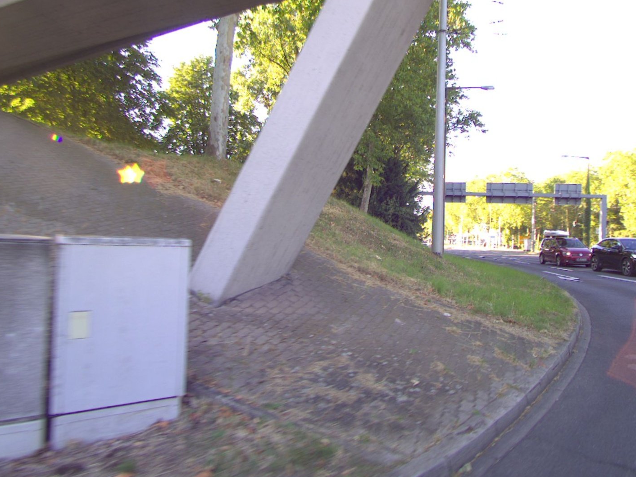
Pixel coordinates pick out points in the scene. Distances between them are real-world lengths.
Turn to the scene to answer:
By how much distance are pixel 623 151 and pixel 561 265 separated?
6227 cm

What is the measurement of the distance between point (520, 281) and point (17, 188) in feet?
37.7

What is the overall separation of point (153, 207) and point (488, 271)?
10.8 metres

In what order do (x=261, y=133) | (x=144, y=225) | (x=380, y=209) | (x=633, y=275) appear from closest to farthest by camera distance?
(x=261, y=133), (x=144, y=225), (x=633, y=275), (x=380, y=209)

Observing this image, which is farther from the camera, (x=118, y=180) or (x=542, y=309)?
(x=118, y=180)

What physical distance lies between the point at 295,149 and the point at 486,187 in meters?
43.1

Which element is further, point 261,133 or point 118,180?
point 118,180

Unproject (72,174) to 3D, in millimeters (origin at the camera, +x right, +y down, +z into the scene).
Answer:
(-4091, -1041, 7643)

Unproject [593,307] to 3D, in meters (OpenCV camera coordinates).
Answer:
(5.80, 1.40, 9.18)

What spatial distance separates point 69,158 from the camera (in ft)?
27.4

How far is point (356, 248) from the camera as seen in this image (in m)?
8.58

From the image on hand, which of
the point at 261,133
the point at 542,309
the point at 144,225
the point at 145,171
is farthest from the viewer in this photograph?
the point at 145,171

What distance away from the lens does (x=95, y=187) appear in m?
7.30

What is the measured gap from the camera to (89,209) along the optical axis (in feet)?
21.5

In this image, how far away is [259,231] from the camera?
196 inches

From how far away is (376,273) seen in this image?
23.4ft

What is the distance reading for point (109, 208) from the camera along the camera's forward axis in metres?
6.73

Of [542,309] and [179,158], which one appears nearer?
[542,309]

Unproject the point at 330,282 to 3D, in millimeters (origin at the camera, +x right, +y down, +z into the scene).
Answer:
(183, 594, 6282)

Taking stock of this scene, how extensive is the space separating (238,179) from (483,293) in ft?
16.2

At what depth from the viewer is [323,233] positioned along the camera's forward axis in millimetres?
8651

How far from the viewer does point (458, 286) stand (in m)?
7.87

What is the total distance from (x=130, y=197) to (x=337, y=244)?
3.61 m
